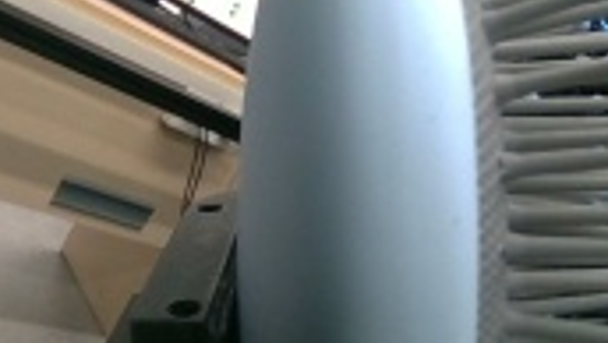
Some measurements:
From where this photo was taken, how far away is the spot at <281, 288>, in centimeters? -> It's roughly 7.0 cm from the lens.
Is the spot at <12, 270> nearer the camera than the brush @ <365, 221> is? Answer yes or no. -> No.
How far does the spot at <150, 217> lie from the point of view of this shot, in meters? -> Depth: 1.658 m.
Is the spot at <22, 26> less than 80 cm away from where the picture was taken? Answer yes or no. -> No.
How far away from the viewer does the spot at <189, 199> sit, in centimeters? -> Approximately 167.7 cm.
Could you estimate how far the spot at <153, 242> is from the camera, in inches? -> 66.6 in from the camera.
